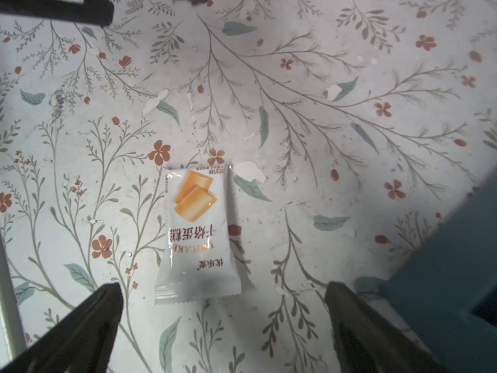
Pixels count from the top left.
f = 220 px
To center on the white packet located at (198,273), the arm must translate left.
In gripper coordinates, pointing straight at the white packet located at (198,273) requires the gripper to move down.
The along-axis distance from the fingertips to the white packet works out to 37 mm.
